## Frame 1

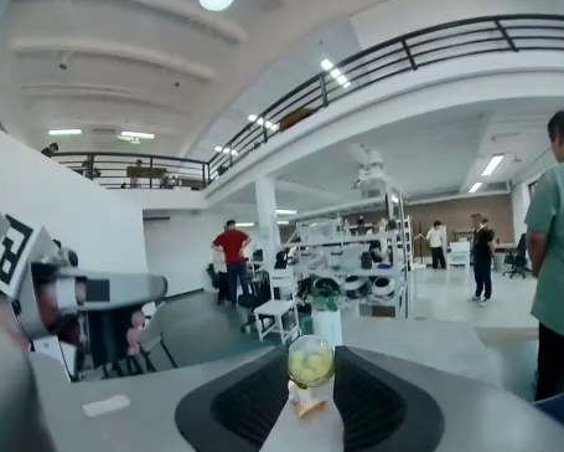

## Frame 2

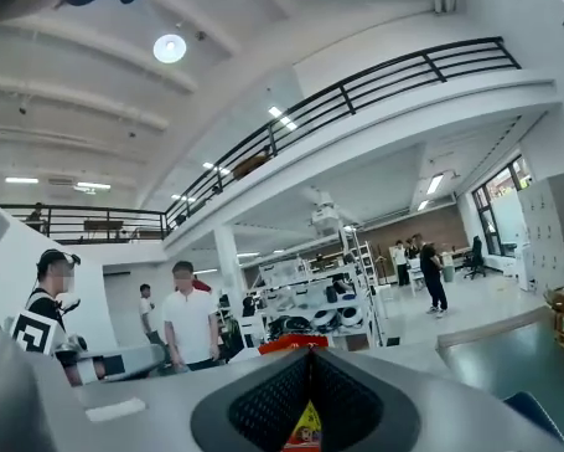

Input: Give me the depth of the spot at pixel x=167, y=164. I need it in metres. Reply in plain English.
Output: Looking through the camera, the spot at pixel x=167, y=164 is about 5.07 metres away.
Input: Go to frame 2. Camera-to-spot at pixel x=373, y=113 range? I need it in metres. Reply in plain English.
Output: The estimated depth of the spot at pixel x=373, y=113 from the camera is 1.85 metres.
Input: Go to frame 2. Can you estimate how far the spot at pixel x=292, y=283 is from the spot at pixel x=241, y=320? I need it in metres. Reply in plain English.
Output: The distance from the spot at pixel x=241, y=320 to the spot at pixel x=292, y=283 is 0.84 metres.
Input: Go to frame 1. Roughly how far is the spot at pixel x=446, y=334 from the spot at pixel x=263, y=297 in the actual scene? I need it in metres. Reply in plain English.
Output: Going straight from the spot at pixel x=446, y=334 to the spot at pixel x=263, y=297 covers 2.20 metres.
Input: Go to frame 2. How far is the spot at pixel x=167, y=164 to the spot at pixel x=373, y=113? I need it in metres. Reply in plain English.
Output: A straight line from the spot at pixel x=167, y=164 to the spot at pixel x=373, y=113 would be 5.32 metres long.
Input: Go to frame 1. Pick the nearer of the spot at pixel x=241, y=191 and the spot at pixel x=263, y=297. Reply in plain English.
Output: Of the spot at pixel x=241, y=191 and the spot at pixel x=263, y=297, the camera is closer to the spot at pixel x=263, y=297.
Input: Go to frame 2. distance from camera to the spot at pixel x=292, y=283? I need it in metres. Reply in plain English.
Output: The z-distance from the camera to the spot at pixel x=292, y=283 is 2.52 metres.
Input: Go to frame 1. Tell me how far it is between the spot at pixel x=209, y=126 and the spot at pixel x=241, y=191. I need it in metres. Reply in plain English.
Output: The distance of the spot at pixel x=209, y=126 from the spot at pixel x=241, y=191 is about 2.98 metres.
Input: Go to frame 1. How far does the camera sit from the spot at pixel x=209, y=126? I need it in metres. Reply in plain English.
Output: The picture puts the spot at pixel x=209, y=126 at a depth of 5.52 metres.
